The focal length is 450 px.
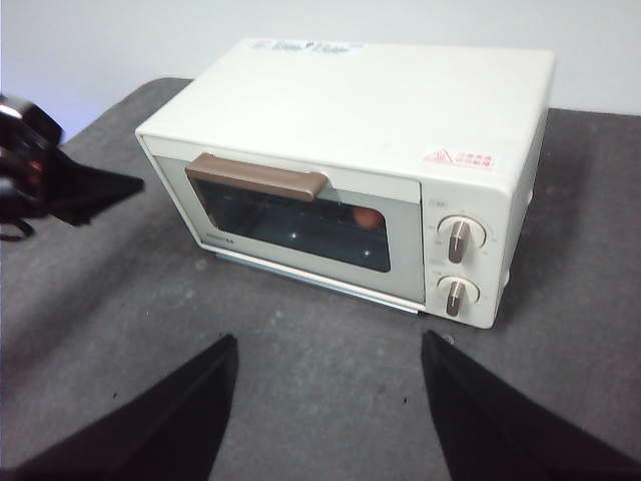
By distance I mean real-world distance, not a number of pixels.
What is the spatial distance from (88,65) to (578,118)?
3.478 ft

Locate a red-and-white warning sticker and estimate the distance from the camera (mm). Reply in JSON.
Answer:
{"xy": [461, 158], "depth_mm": 336}

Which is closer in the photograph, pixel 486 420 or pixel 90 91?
pixel 486 420

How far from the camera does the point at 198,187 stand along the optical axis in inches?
19.54

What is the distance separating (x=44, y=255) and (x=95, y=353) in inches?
8.89

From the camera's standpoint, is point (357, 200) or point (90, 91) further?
point (90, 91)

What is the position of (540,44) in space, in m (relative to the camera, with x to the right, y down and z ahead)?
(0.302, -0.277, 0.646)

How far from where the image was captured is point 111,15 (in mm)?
940

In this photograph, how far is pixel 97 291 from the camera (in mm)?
591

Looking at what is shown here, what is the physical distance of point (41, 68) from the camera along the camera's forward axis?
117.5 centimetres

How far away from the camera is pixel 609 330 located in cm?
44.1

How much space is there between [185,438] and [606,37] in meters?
0.721

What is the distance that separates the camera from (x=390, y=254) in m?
0.419

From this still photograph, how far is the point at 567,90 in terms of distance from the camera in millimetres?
676

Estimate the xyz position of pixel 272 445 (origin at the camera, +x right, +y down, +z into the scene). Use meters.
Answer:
(-0.051, 0.190, 0.416)

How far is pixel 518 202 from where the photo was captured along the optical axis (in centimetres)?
36.2

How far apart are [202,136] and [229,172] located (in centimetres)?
5.4

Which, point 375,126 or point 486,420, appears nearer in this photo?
point 486,420
